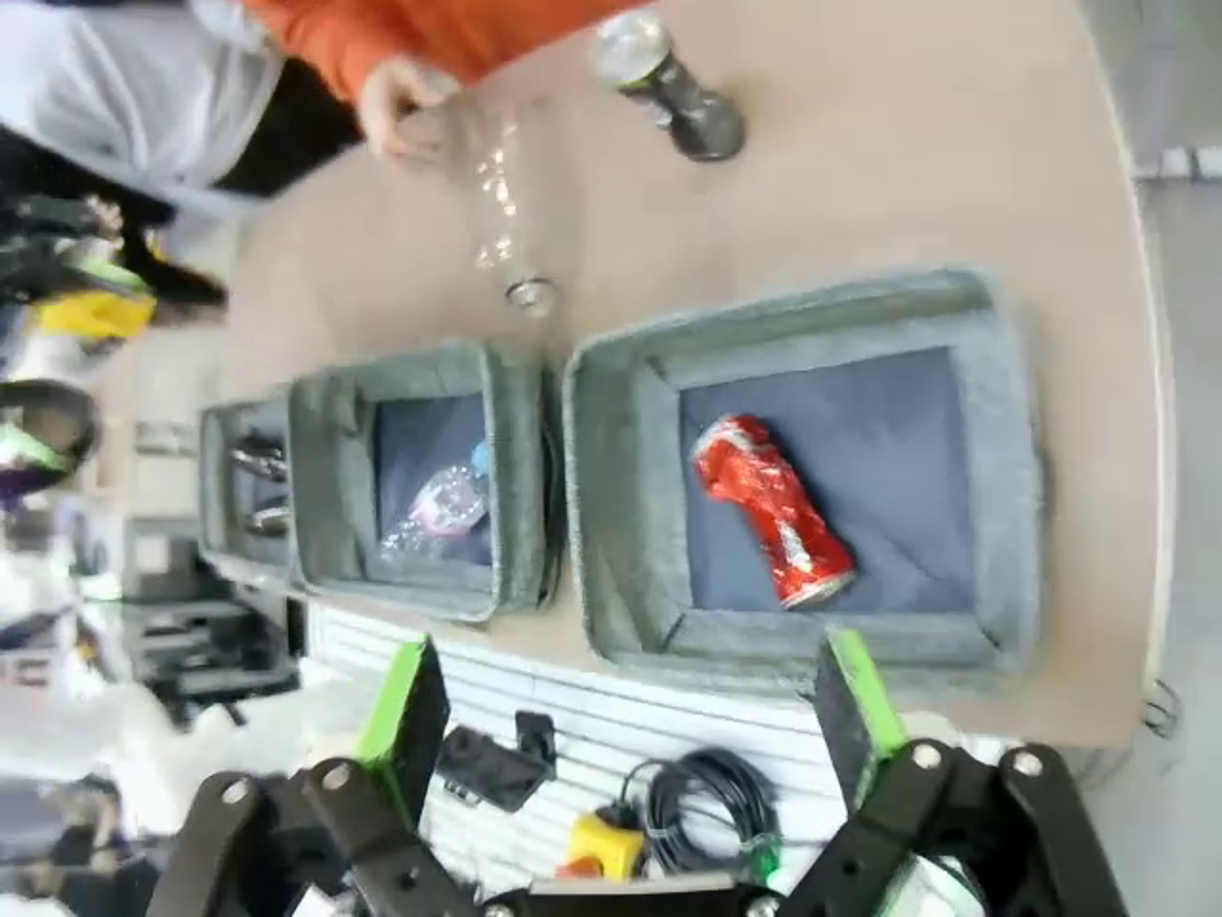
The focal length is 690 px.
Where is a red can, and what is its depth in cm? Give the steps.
Location: (774, 511)
Edges: (712, 425), (827, 596)
Span in pixels = √((827 - 712)² + (596 - 425)²) = 206 px
True span ≈ 13.1 cm
Distance from the camera = focal length · true span / span in pixels = 690 · 13.1 / 206 = 43.9 cm
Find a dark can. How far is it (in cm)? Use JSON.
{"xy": [669, 79], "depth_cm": 39.4}
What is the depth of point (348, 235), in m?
0.782
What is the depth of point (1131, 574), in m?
0.328
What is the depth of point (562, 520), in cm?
56.6
